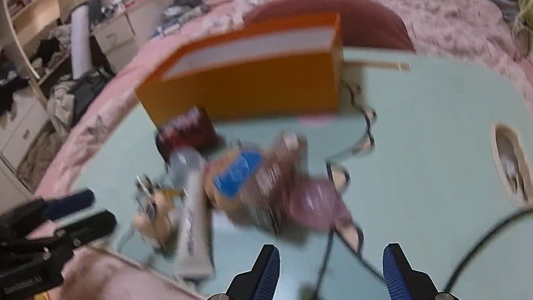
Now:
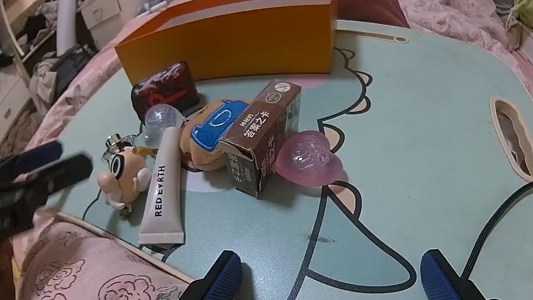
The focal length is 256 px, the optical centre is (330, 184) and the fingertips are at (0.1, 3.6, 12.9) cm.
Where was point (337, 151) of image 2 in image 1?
[343, 193]
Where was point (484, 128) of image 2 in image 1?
[483, 155]
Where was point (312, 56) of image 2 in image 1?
[319, 97]
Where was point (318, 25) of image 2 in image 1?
[322, 70]
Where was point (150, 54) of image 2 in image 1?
[168, 96]
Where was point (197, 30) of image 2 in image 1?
[211, 76]
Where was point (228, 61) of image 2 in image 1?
[242, 104]
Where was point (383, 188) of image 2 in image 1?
[383, 226]
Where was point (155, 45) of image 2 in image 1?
[172, 89]
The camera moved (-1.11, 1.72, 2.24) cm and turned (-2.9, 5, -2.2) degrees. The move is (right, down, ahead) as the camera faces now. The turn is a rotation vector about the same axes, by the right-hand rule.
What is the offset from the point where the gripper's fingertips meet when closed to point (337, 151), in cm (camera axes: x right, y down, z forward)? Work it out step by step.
Same point in image 1: (343, 193)
Lens distortion: small
Without the rotation = (343, 193) rotated by (2.9, -5, 2.2) degrees = (321, 180)
Disparity in y = 180 − 151 = 29 px
Pixels from centre = 180 − 184 = -4 px
Depth = (focal length × move down − pixels from centre × move ahead) / disparity = (256 × 1.72 − (-4) × 2.24) / 29 = (440.32 − (-8.96)) / 29 = 449.28 / 29 = 15.5 cm
Right of the camera = (x − centre x) × depth / focal length = (337 − 330) × 15.5 / 256 = 0.4 cm
Down from the camera = (y − centre y) × depth / focal length = (151 − 184) × 15.5 / 256 = -2.0 cm
Offset = (right, down, depth) − fingertips = (0.4, -2.0, 15.5) − (0.1, 3.6, 12.9) = (0.3, -5.6, 2.6) cm
If I closed now, would that point be between the fingertips? no
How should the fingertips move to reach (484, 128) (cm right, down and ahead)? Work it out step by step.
Same point in image 1: (483, 155)
Lens distortion: too large to triangulate
Estimated depth ≈ 17.7 cm
Right of the camera ≈ 12.5 cm
Down from the camera ≈ -4.5 cm
Offset = (right, down, depth) − fingertips = (12.5, -4.5, 17.7) − (0.1, 3.6, 12.9) = (12.4, -8.1, 4.8) cm
If I closed now, would that point be between the fingertips? no
